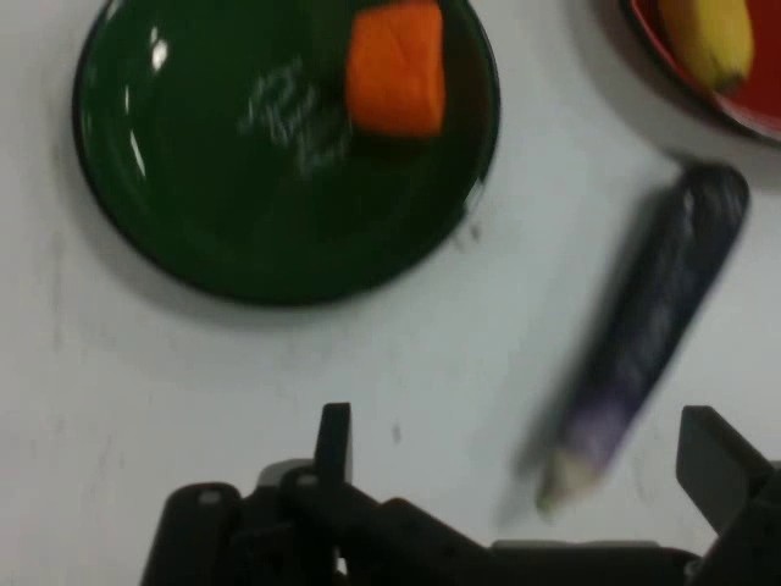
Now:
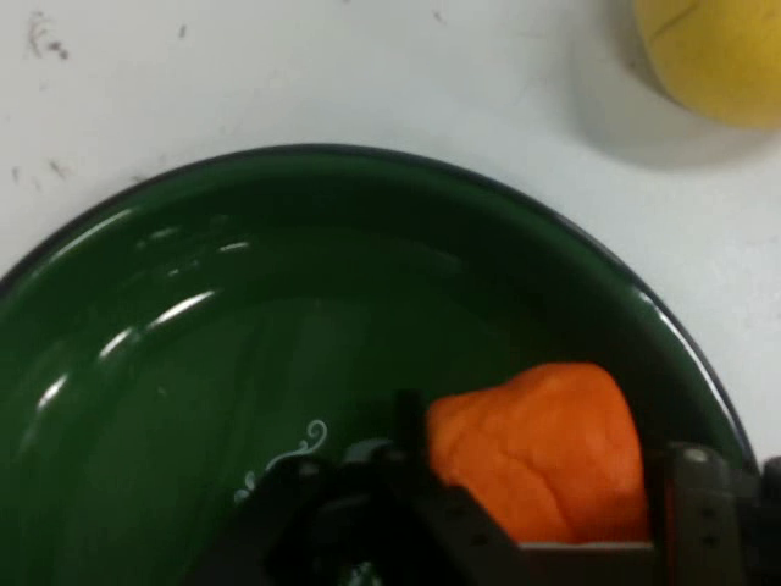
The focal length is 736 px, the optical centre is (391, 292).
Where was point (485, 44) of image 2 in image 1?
out of view
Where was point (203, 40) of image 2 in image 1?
out of view
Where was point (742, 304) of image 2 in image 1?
out of view
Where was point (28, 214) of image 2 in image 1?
out of view
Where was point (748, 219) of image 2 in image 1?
out of view
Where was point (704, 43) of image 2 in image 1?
out of view
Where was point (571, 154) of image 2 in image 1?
out of view
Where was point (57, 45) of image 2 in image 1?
out of view
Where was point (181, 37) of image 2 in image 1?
out of view
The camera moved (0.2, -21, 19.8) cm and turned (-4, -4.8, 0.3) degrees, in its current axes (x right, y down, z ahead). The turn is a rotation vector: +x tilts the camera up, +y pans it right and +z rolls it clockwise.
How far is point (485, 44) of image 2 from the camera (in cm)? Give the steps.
In image 1: out of view, so can't triangulate
Estimated depth ≈ 23.3 cm
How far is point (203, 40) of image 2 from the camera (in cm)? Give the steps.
In image 1: out of view, so can't triangulate
Estimated depth ≈ 23.6 cm
